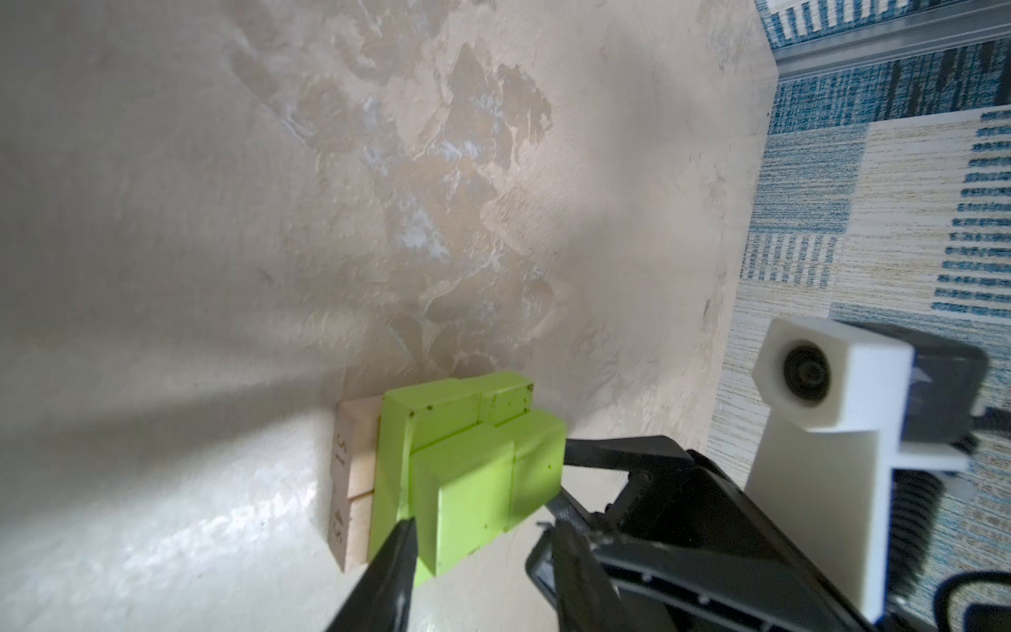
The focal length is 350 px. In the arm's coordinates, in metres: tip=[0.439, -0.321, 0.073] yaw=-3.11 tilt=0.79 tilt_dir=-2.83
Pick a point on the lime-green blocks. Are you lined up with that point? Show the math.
Lime-green blocks: at (464, 470)
Where the gripper would land if it went straight down: (459, 490)
Gap right in the image ~ 0.003 m
Gap up in the image ~ 0.004 m
Image right, in the arm's axes = (cos(yaw), sin(yaw)) = (cos(-3.11), sin(-3.11)) = (-1.000, -0.032)
Image up, in the arm's axes = (-sin(yaw), cos(yaw)) = (0.032, -1.000)
Move = gap right * image right + gap up * image up = 0.003 * (-1.000, -0.032) + 0.004 * (0.032, -1.000) = (-0.003, -0.004) m
Target = tip + move = (0.439, -0.321) + (-0.003, -0.004) = (0.436, -0.325) m
Length of the move = sqrt((-0.003)**2 + (-0.004)**2) = 0.005 m
Lined up (within 0.02 m)? 0.005 < 0.02, so yes
